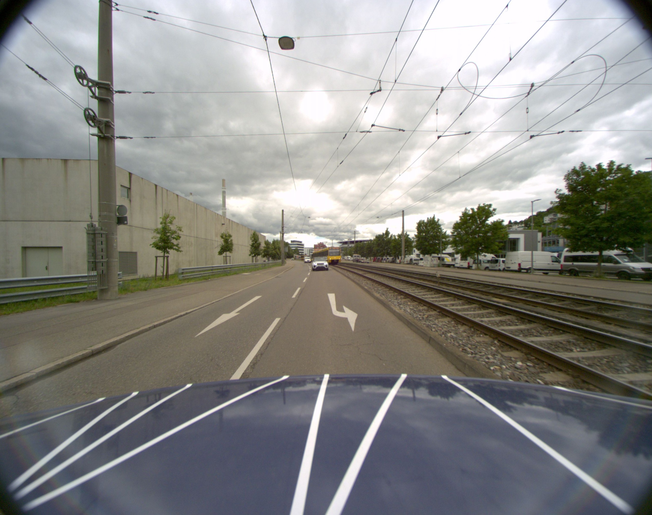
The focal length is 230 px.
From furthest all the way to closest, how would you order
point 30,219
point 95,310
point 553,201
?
1. point 553,201
2. point 30,219
3. point 95,310

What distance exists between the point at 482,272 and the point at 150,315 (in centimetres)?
2564

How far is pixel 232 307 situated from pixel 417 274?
1504 centimetres

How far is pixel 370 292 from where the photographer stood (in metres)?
9.28

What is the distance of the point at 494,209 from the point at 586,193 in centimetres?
944

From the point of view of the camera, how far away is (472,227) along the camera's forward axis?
26653 millimetres

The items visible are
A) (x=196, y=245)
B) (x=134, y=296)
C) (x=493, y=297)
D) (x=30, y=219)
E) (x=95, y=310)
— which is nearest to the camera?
(x=95, y=310)

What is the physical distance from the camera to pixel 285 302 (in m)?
8.63

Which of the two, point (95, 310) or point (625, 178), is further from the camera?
point (625, 178)

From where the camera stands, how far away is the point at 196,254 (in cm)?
2450

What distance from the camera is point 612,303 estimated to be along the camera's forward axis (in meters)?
6.92

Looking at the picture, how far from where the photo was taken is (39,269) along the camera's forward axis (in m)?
13.7

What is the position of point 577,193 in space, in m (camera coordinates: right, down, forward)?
(17.76, -4.71, 16.27)

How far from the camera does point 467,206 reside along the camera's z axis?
27.2 meters

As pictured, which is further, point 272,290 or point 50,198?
point 50,198

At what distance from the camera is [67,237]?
1358cm

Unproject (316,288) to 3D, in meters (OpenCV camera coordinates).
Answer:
(-0.58, 1.52, 12.45)

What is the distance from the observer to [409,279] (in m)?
14.5

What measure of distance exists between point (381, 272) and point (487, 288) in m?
9.76

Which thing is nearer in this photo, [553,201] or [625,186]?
[625,186]

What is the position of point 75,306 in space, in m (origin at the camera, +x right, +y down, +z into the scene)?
(-8.38, 1.56, 7.62)

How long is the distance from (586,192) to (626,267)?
8012 millimetres

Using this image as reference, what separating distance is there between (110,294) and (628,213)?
1038 inches
